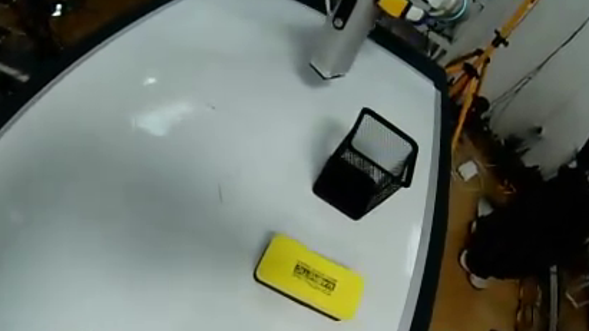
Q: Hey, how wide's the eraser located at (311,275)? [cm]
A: 5.4 cm.
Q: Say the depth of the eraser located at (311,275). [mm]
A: 293 mm.
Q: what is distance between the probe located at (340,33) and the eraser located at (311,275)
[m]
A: 0.290 m.
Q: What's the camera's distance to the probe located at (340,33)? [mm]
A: 322 mm.
